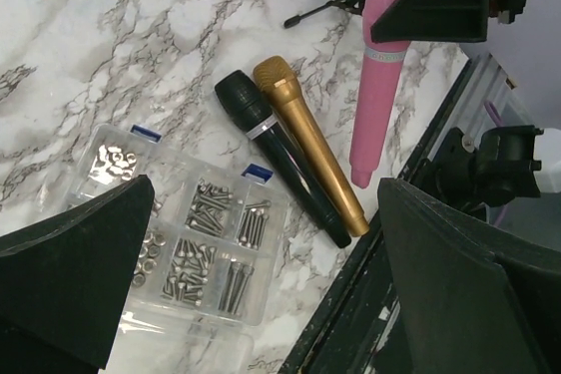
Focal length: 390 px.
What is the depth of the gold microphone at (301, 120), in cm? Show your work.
Real size ≈ 23.1 cm
Edges: (264, 60), (368, 227)
Size in the image = √((368 − 264)² + (227 − 60)²) = 197 px
Depth = focal length × real size / size in the image = 390 × 23.1 / 197 = 45.7 cm
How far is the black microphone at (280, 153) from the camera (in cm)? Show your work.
Real size ≈ 23.4 cm
Edges: (226, 77), (346, 246)
Size in the image = √((346 − 226)² + (246 − 77)²) = 207 px
Depth = focal length × real size / size in the image = 390 × 23.4 / 207 = 44.1 cm
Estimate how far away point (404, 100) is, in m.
0.592
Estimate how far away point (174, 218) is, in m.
0.379
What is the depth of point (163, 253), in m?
0.365
